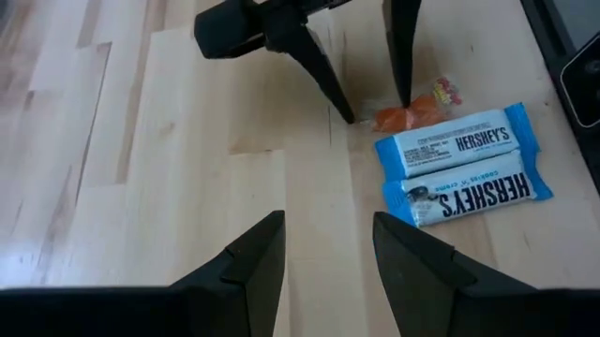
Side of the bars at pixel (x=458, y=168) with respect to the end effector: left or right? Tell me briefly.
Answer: Right!
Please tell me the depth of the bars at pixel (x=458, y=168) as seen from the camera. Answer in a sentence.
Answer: It's 7.3 in away.
